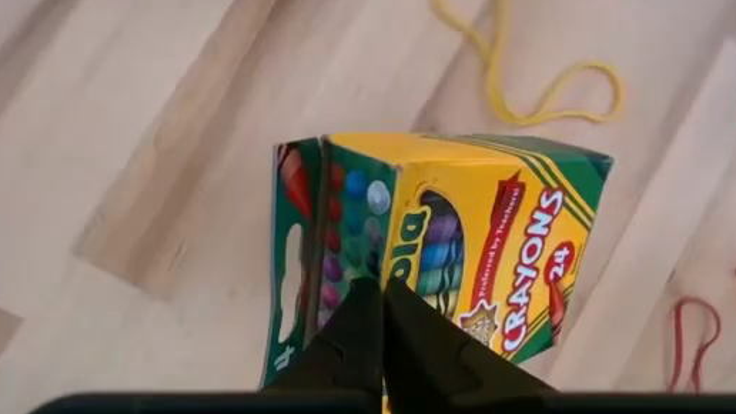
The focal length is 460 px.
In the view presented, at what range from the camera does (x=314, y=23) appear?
197 mm

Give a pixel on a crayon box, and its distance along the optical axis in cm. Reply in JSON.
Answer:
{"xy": [451, 249], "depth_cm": 11.6}

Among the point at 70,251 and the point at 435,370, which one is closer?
the point at 435,370

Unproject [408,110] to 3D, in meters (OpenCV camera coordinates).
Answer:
(0.018, -0.044, 0.214)

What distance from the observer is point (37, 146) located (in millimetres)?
162

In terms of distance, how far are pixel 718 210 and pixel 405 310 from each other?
286 millimetres

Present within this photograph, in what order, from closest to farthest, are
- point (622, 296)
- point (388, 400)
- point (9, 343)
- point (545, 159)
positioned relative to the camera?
point (388, 400) → point (545, 159) → point (9, 343) → point (622, 296)

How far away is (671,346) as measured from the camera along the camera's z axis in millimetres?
280

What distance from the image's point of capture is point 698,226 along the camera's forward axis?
0.283m

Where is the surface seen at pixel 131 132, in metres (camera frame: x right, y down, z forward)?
(-0.091, -0.029, 0.173)

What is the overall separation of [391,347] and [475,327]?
0.177ft

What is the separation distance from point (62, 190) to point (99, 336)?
58 millimetres

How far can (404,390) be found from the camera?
7.8cm

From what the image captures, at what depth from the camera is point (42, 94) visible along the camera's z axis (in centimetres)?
16.2

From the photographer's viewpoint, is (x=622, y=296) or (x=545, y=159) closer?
(x=545, y=159)

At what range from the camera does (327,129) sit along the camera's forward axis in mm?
201

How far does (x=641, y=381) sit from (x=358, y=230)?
250mm

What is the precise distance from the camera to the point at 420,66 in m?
0.215
